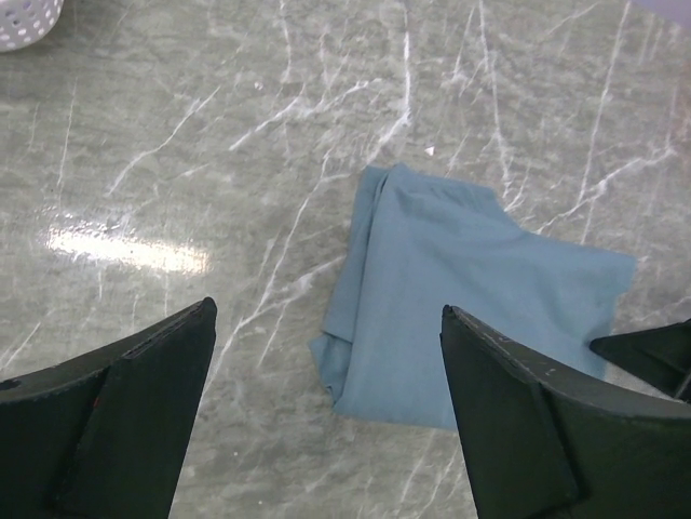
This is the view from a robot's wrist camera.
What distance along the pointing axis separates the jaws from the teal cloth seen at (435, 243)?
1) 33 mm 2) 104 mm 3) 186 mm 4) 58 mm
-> 3
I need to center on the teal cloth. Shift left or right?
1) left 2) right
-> 2
